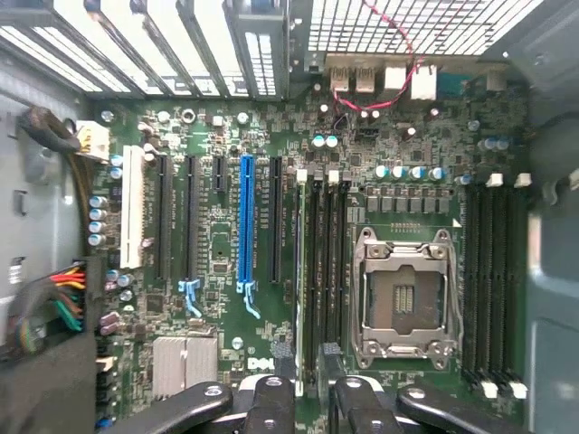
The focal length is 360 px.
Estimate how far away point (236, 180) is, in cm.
26.3
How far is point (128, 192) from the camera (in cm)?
24.9
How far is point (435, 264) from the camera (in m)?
0.255
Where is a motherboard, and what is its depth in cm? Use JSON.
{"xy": [266, 232], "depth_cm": 26.3}
